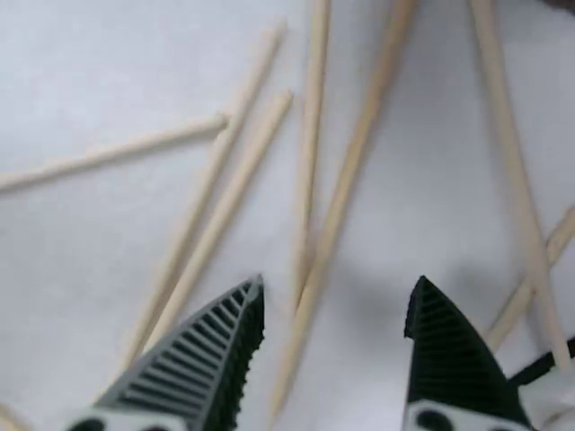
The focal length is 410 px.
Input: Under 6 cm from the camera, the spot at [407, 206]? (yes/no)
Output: no
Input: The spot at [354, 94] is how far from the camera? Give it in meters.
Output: Approximately 0.128 m.
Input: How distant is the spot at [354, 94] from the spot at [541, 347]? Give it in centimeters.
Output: 13.4 cm or so.
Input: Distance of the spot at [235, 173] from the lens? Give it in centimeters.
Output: Maybe 14.0 cm.
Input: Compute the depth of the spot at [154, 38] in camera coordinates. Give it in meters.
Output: Looks like 0.120 m.
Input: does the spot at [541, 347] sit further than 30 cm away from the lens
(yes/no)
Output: no
